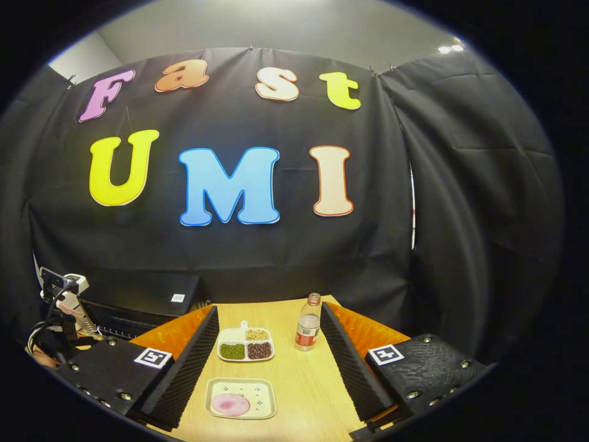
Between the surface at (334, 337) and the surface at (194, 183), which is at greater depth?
Between the surface at (334, 337) and the surface at (194, 183), the more distant from the lens is the surface at (194, 183).
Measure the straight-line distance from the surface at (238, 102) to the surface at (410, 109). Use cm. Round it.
The surface at (410, 109) lies at a distance from the surface at (238, 102) of about 76 centimeters.
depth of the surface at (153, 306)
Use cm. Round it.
The surface at (153, 306) is at a depth of 33 centimeters.
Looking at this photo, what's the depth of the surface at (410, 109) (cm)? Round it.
From the viewpoint of this photo, the surface at (410, 109) is 66 centimeters away.
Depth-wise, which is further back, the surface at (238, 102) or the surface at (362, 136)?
Between the surface at (238, 102) and the surface at (362, 136), the object deeper in the scene is the surface at (362, 136).
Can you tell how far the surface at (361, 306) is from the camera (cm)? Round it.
The picture puts the surface at (361, 306) at a depth of 79 centimeters.
